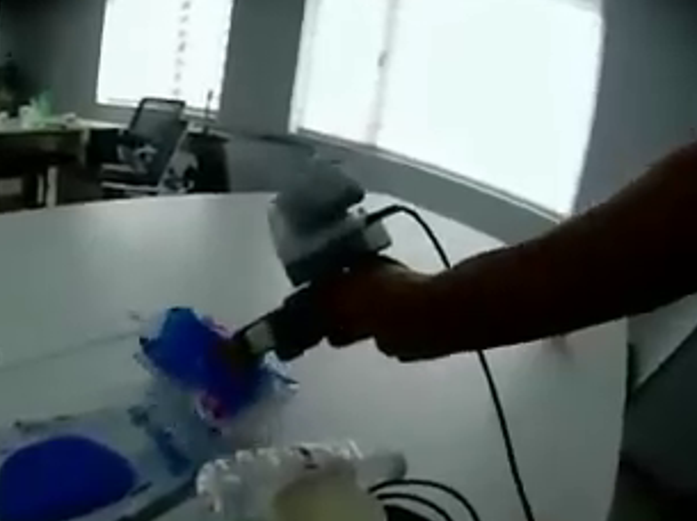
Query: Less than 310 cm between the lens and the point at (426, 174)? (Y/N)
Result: Y
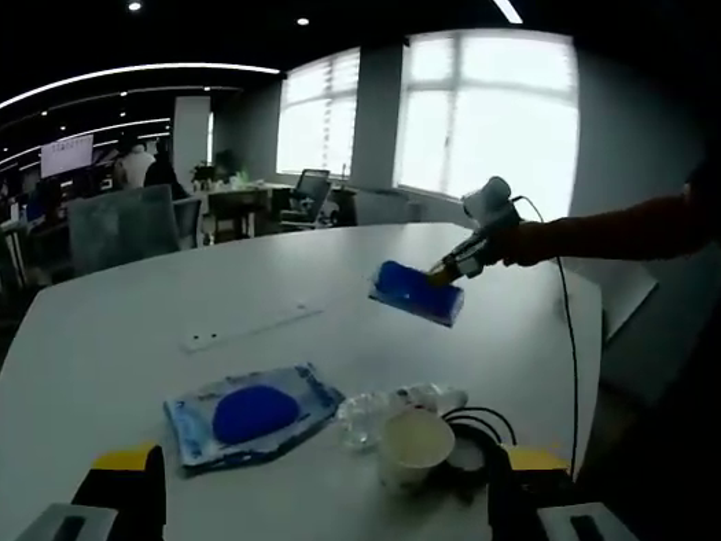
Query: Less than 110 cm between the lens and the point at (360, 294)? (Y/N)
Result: Y
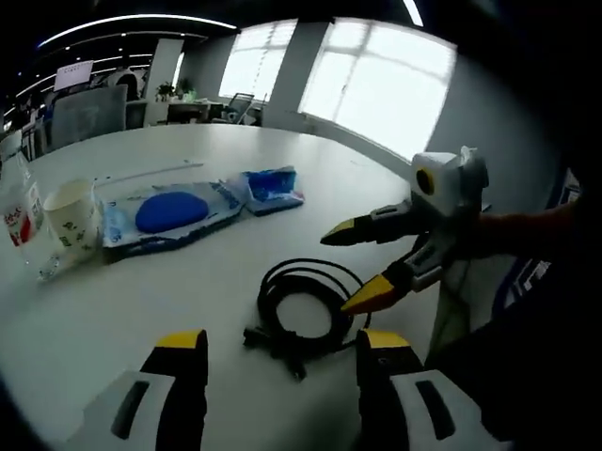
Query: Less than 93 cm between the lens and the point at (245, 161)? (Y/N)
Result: Y
